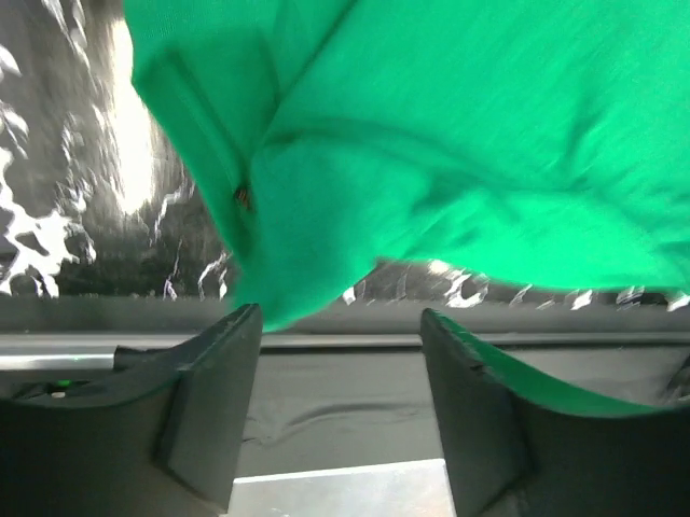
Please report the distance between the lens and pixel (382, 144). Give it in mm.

225

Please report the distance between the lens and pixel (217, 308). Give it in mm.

258

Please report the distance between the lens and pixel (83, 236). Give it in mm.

219

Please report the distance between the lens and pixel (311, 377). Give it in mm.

300

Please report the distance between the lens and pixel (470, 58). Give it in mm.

219

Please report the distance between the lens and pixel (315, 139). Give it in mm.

212

